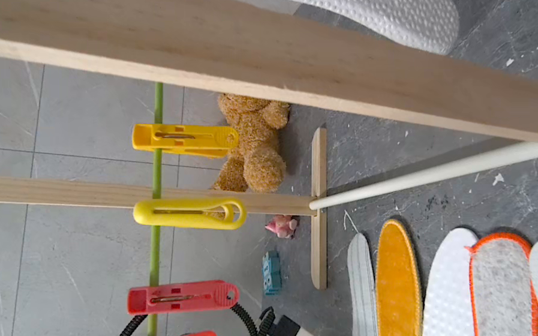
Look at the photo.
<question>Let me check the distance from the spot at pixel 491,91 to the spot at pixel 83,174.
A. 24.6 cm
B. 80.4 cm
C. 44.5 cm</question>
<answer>B</answer>
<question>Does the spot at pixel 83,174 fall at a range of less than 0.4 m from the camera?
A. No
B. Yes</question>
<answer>A</answer>
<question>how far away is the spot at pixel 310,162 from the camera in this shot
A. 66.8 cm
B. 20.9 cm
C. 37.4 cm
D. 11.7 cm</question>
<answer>A</answer>
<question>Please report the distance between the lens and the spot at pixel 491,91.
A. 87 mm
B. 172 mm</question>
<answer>B</answer>
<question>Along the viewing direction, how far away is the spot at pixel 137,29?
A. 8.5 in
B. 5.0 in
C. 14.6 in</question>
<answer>B</answer>
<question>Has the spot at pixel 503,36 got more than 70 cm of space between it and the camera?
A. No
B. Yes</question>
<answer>A</answer>
